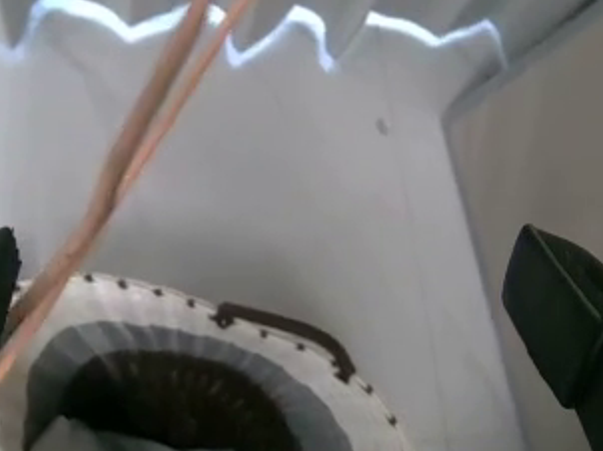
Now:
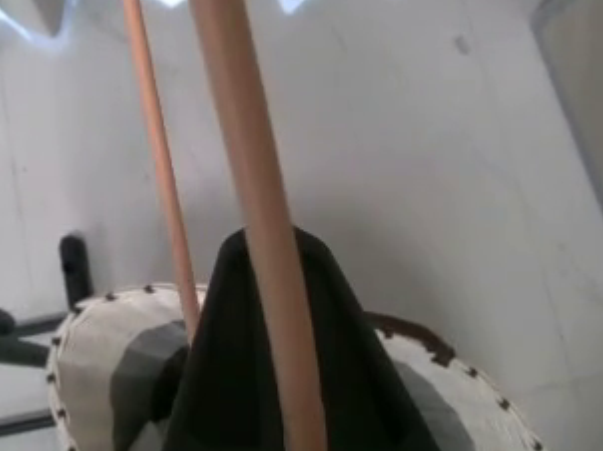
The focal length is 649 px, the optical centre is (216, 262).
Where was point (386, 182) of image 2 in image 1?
[302, 235]
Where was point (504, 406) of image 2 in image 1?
[392, 422]
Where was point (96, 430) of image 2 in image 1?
[13, 410]
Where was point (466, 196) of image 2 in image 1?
[370, 258]
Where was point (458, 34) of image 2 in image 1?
[379, 117]
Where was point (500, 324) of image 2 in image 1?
[388, 377]
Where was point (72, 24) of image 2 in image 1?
[30, 42]
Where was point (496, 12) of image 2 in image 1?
[413, 104]
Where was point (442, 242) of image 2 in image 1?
[345, 296]
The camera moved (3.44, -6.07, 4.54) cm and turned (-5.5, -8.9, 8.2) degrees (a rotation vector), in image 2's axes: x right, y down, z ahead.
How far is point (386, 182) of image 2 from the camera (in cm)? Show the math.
Same point in image 1: (302, 235)
Lens distortion: small
Corrected for the turn = (302, 235) rotated by (5.5, 8.9, -8.2) degrees = (399, 150)
Disparity in y = 150 - 182 = -32 px
Pixels from centre = 150 - 262 = -112 px
Depth = (focal length * move down - pixels from centre * move ahead) / disparity = (649 * (-6.07) - (-112) * 4.54) / (-32) = (-3939.43 - (-508.48)) / (-32) = -3430.95 / (-32) = 107.2 cm
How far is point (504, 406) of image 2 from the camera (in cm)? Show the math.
Same point in image 1: (392, 422)
Lens distortion: small
Corrected for the turn = (392, 422) rotated by (5.5, 8.9, -8.2) degrees = (519, 330)
Disparity in y = 330 - 406 = -76 px
Pixels from centre = 330 - 262 = 68 px
Depth = (focal length * move down - pixels from centre * move ahead) / disparity = (649 * (-6.07) - 68 * 4.54) / (-76) = (-3939.43 - 308.72) / (-76) = -4248.15 / (-76) = 55.9 cm
